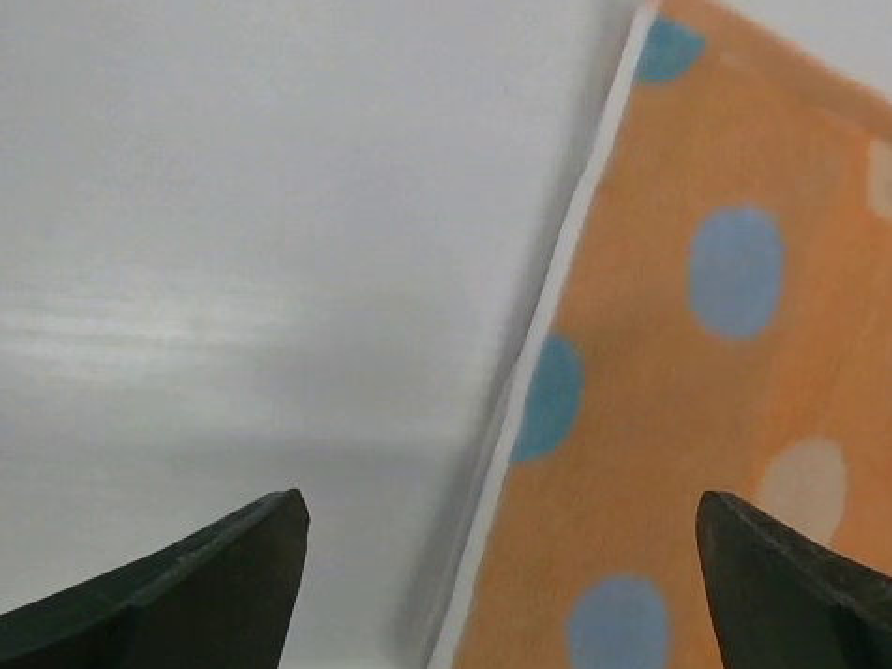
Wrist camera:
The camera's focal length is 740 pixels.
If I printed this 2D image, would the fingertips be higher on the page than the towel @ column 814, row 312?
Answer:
No.
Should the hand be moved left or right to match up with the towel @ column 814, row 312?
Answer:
Should be right.
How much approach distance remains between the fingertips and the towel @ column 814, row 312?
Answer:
The towel @ column 814, row 312: 12.5 cm.
